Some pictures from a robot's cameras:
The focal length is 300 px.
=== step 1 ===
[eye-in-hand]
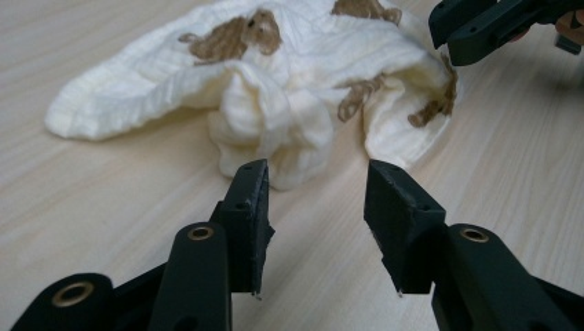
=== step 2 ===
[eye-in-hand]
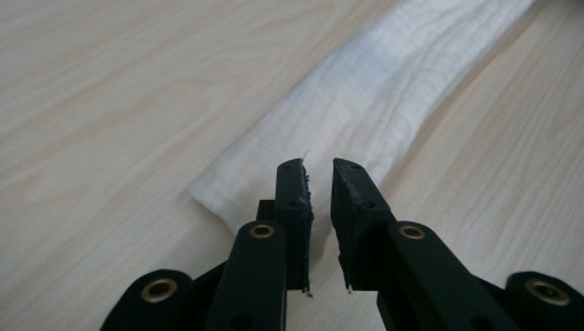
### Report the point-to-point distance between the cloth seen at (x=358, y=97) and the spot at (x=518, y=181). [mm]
104 millimeters.

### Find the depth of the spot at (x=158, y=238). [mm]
140 millimeters.

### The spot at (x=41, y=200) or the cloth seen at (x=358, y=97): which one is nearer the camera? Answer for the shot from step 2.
The spot at (x=41, y=200).

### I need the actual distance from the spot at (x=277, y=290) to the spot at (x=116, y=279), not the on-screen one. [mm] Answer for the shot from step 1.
71 millimeters.

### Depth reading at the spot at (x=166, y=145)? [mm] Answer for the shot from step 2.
161 millimeters.

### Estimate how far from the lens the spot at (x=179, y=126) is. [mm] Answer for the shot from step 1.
178 millimeters.

